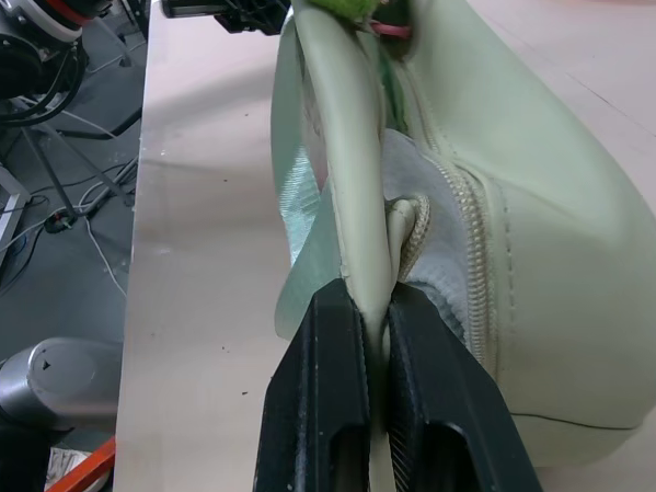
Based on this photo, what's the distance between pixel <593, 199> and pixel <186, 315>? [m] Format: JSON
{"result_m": 0.239}

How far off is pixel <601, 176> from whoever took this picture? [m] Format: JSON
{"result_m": 0.093}

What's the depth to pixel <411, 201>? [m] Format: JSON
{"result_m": 0.093}

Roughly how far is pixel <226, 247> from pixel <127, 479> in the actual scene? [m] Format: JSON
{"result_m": 0.151}

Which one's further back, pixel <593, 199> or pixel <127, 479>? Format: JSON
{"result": "pixel <127, 479>"}

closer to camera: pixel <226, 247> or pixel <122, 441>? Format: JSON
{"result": "pixel <122, 441>"}

